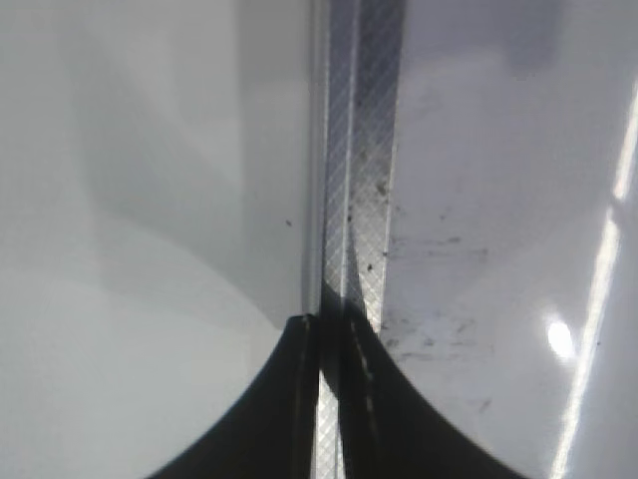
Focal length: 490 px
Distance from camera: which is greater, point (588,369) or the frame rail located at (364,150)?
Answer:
point (588,369)
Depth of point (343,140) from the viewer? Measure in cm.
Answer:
approx. 12.3 cm
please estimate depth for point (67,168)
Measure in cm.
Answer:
approx. 11.5 cm
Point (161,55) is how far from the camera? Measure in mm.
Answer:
approx. 111 mm
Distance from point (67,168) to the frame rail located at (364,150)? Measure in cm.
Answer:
approx. 7.1 cm
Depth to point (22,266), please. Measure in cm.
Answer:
approx. 12.1 cm
